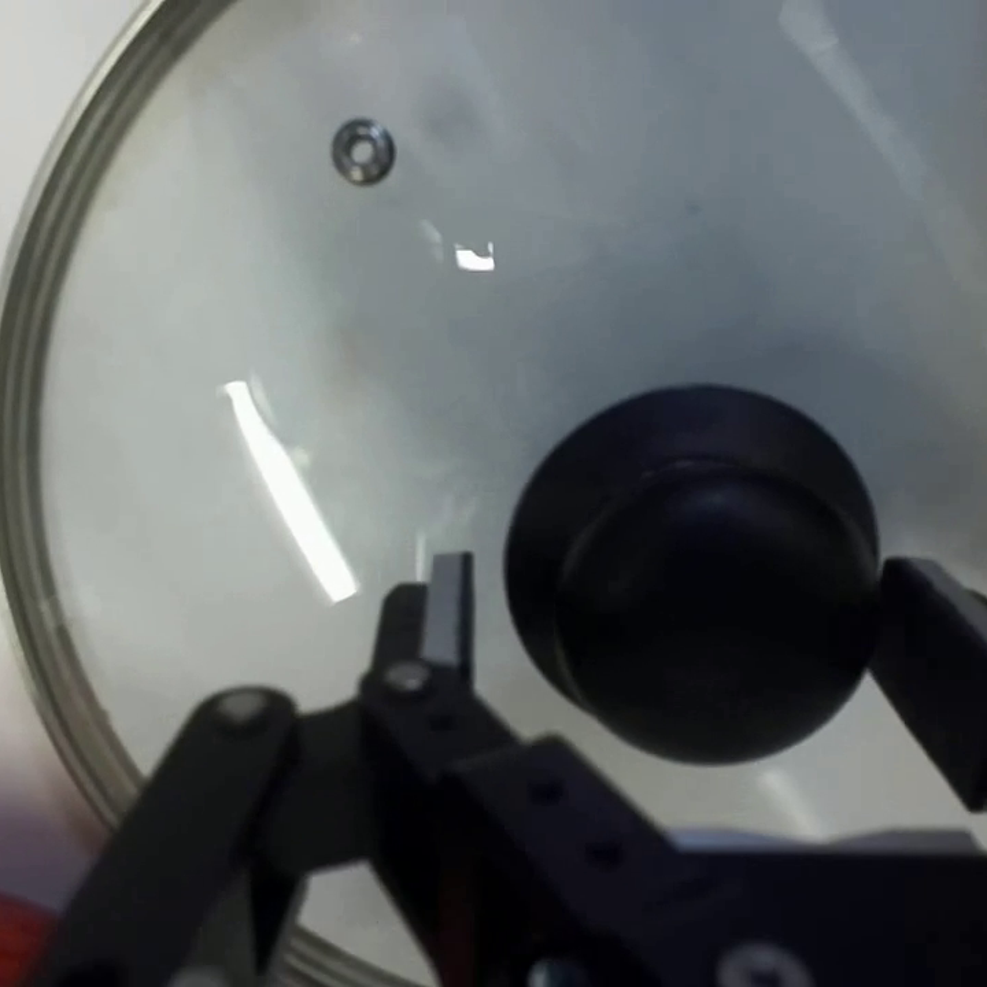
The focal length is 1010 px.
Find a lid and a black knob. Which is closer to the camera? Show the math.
Lid: at (417, 224), depth ~ 18.1 cm
Black knob: at (691, 543), depth ~ 15.7 cm
Depths: 15.7 < 18.1
Answer: black knob
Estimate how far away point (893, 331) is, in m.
0.187
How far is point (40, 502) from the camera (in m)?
0.193
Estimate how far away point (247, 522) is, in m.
0.196
